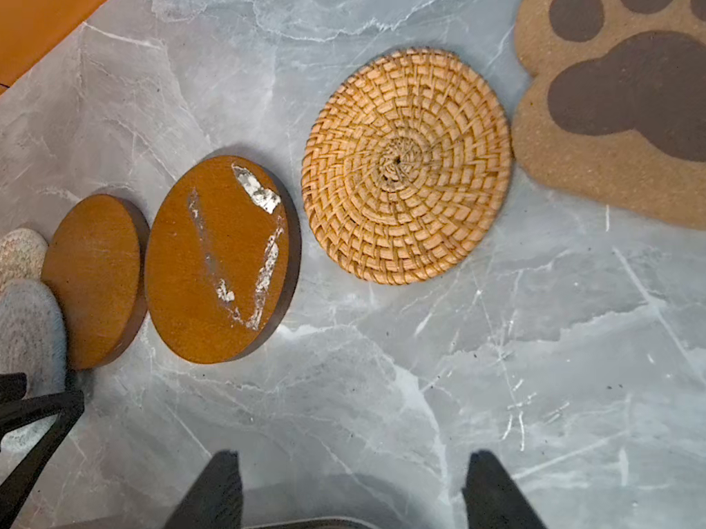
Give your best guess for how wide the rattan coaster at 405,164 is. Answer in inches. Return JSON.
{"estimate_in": 4.1}
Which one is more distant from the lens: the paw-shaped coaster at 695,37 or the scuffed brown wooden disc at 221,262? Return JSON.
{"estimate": "scuffed brown wooden disc"}
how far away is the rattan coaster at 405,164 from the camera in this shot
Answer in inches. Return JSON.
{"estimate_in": 8.6}
